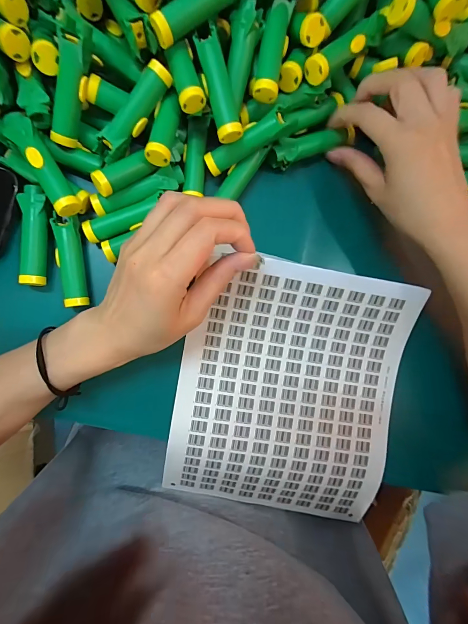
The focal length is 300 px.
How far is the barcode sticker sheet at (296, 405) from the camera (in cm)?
28.2
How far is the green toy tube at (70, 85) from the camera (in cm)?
22.5
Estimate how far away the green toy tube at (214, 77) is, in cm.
23.0
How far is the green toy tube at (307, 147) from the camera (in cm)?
27.5
